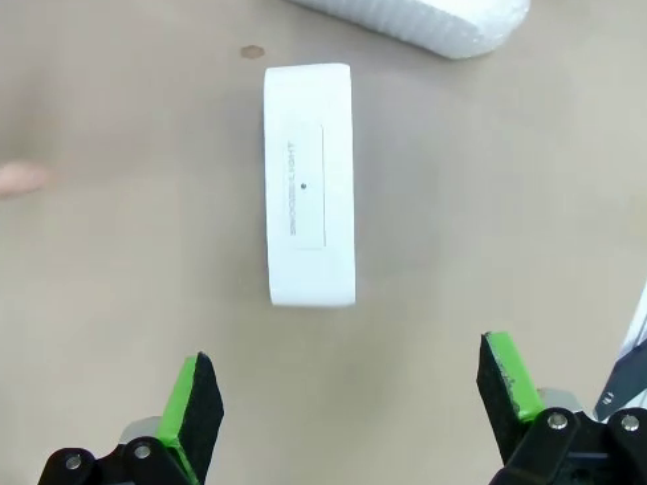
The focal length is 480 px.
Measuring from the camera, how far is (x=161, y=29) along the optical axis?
30.3 cm

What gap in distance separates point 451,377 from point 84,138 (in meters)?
0.32

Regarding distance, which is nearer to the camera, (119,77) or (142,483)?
(142,483)

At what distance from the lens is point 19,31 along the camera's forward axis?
11.74 inches

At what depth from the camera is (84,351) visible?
33.2 cm

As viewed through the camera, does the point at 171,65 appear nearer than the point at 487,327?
Yes

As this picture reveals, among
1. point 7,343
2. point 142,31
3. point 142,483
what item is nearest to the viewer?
point 142,483

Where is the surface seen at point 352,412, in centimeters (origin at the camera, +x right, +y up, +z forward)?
(2.1, -12.8, 34.5)

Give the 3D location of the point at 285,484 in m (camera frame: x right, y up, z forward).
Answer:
(-0.030, -0.195, 0.353)

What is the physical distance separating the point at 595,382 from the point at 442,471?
150mm

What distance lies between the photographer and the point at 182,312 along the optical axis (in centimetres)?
33.0

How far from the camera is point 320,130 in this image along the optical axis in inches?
9.76

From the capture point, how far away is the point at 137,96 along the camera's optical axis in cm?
30.9

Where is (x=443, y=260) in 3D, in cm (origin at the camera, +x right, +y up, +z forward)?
(8.4, -1.3, 33.1)

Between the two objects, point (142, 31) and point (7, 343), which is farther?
point (7, 343)

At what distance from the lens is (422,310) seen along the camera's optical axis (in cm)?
33.5

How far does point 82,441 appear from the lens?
0.34 meters

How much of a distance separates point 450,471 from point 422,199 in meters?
0.22

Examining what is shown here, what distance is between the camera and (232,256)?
1.069ft

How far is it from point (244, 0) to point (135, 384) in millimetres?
294

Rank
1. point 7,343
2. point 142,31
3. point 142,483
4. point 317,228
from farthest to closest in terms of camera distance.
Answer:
point 7,343 > point 142,31 > point 317,228 > point 142,483

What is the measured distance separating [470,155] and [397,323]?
129 mm

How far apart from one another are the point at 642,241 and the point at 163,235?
14.69 inches
